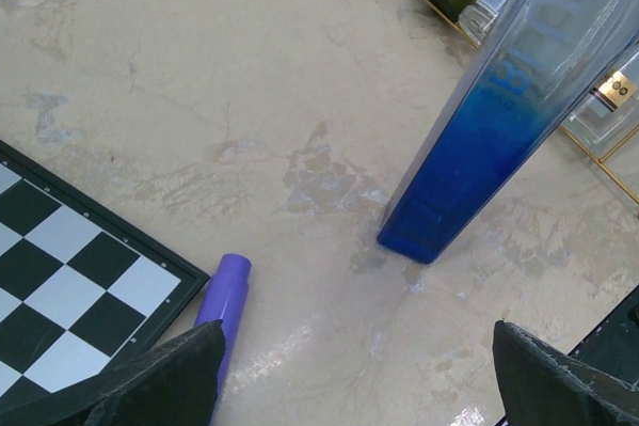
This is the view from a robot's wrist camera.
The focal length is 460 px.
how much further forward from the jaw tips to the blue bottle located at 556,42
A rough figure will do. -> 16 centimeters
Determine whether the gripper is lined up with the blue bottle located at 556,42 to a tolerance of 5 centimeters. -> No
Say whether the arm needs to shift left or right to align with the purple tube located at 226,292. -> Left
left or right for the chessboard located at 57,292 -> Left
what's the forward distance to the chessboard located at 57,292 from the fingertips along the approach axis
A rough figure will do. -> 11 centimeters
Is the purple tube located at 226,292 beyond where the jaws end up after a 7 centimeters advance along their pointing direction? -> Yes
